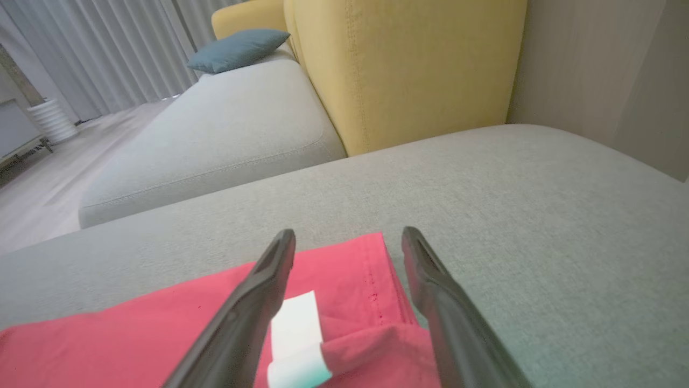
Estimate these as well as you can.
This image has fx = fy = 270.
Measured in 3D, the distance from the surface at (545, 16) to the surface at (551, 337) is forty-eight centimetres.
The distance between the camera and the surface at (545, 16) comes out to thirty-eight centimetres.
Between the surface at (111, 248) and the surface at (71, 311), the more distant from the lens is the surface at (111, 248).
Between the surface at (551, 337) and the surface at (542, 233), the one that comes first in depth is the surface at (551, 337).
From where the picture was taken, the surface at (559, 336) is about fourteen centimetres away.
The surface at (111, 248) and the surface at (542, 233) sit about forty-two centimetres from each other.
